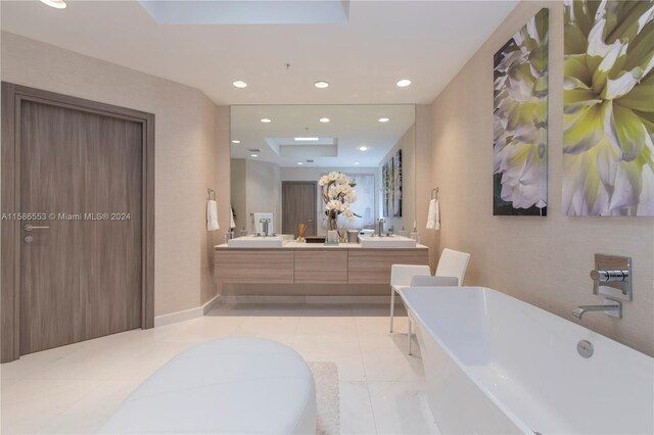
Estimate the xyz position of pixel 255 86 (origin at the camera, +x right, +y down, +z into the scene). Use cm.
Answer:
(-73, -135, 320)

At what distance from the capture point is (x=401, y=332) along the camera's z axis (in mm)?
2965

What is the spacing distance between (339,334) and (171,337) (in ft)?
5.09

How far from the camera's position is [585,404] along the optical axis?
1.26 metres

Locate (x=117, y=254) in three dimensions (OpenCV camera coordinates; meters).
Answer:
(-1.99, 0.35, 2.94)

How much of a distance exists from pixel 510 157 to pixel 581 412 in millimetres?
1406

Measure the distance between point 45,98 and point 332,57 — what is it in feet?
7.72

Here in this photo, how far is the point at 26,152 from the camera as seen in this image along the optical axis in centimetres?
249

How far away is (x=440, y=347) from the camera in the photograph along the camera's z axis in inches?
52.2

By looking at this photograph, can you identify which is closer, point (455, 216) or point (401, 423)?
point (401, 423)

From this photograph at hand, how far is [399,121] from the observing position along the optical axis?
3.78m

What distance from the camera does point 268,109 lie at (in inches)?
147

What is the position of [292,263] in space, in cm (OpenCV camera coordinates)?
(-37, 50, 333)

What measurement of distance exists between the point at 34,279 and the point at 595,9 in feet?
13.2

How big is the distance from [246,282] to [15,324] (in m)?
1.80

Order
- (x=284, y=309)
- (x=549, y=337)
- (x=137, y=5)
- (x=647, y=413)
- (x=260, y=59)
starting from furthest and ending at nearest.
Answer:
(x=284, y=309) > (x=260, y=59) > (x=137, y=5) > (x=549, y=337) > (x=647, y=413)

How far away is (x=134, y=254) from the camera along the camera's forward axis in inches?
119

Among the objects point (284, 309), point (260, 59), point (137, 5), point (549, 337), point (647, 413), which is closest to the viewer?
point (647, 413)

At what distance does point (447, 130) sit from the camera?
3189 millimetres

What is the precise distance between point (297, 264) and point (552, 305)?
7.35 feet

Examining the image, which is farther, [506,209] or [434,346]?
[506,209]

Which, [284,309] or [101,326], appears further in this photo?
[284,309]

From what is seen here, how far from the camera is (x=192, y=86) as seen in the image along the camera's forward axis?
3.26 metres
